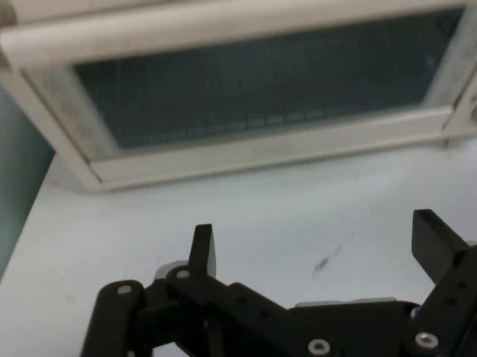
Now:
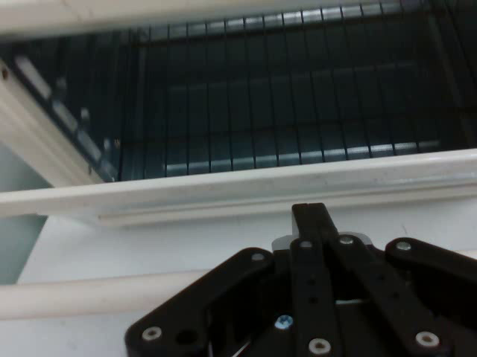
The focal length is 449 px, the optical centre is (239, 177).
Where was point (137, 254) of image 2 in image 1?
[125, 216]
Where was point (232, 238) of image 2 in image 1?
[208, 197]
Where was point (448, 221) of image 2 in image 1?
[388, 172]
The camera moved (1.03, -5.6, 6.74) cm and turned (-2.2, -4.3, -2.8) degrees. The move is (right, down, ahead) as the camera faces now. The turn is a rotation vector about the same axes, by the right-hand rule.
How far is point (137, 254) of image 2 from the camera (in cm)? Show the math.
In image 1: (125, 216)
Lens distortion: small
Corrected for the turn = (125, 216) rotated by (2.2, 4.3, 2.8) degrees = (159, 193)
Shift in y = 193 - 254 = -61 px
Pixels from centre = 193 - 177 = 16 px
Depth = (focal length * move down - pixels from centre * move ahead) / shift = (449 * (-5.6) - 16 * 6.74) / (-61) = (-2514.4 - 107.84) / (-61) = -2622.24 / (-61) = 43.0 cm
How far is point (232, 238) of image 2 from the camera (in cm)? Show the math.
In image 1: (208, 197)
Lens distortion: small
Corrected for the turn = (208, 197) rotated by (2.2, 4.3, 2.8) degrees = (241, 179)
Shift in y = 179 - 238 = -59 px
Pixels from centre = 179 - 177 = 2 px
Depth = (focal length * move down - pixels from centre * move ahead) / shift = (449 * (-5.6) - 2 * 6.74) / (-59) = (-2514.4 - 13.48) / (-59) = -2527.88 / (-59) = 42.8 cm
